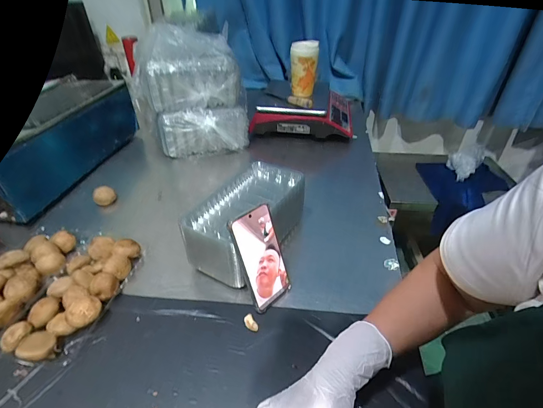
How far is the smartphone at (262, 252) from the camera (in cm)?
46.5
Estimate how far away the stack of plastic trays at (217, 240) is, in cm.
58.2
